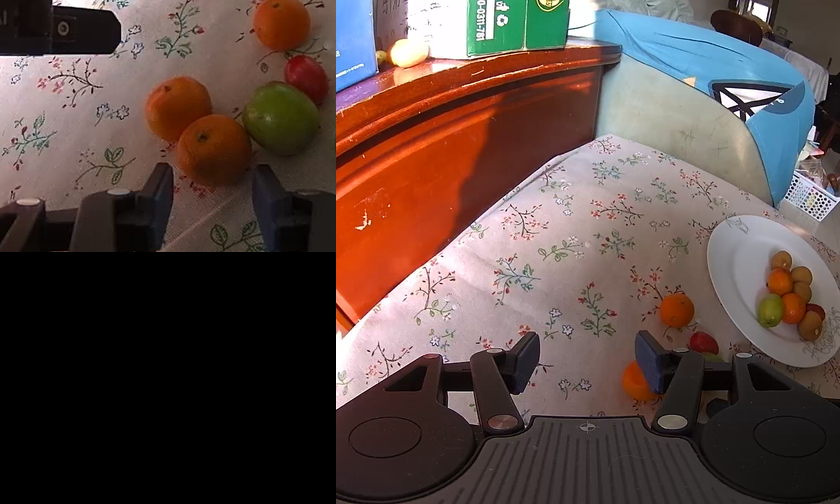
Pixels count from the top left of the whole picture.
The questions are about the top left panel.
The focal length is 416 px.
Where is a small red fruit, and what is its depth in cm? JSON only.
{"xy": [306, 78], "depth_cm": 18.6}
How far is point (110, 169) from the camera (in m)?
0.21
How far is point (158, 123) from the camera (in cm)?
19.4
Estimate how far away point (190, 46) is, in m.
0.25
